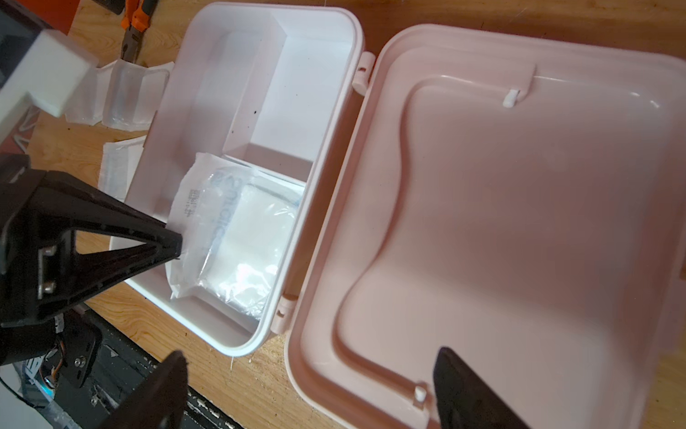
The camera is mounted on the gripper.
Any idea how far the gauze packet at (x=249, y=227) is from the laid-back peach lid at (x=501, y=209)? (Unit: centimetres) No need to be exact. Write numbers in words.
Sixteen centimetres
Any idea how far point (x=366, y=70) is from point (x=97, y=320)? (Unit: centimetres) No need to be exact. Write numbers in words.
Forty-seven centimetres
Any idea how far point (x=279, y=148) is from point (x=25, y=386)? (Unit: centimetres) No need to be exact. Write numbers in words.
Fifty-five centimetres
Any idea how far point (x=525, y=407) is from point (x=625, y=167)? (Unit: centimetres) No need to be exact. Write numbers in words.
Twelve centimetres
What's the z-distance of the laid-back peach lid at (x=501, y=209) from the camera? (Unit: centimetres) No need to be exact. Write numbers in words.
Eighteen centimetres
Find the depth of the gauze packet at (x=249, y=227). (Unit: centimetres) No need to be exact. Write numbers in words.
Twenty-two centimetres
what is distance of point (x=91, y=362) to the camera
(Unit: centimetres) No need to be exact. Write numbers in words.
Thirty-nine centimetres
